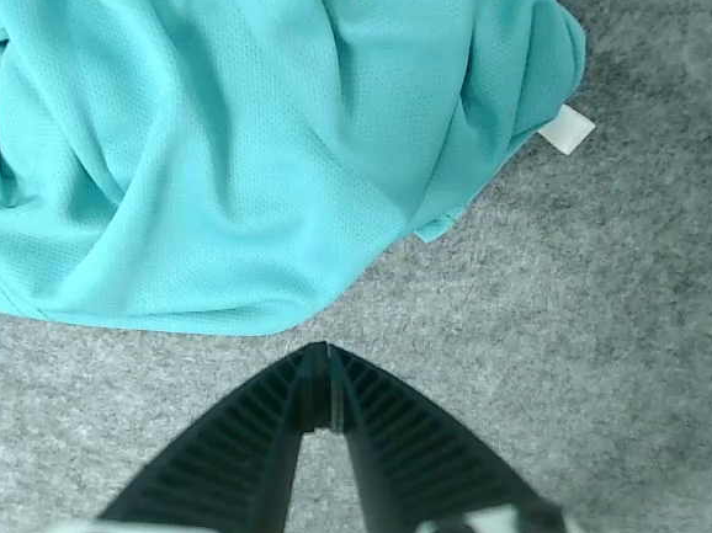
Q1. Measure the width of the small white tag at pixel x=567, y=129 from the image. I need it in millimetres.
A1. Roughly 13 millimetres.

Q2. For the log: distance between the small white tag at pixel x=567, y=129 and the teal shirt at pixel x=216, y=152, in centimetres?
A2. Roughly 10.8 centimetres.

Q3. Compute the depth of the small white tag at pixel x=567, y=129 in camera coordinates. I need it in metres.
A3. Roughly 0.174 metres.

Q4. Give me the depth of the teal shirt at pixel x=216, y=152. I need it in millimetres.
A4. Roughly 163 millimetres.

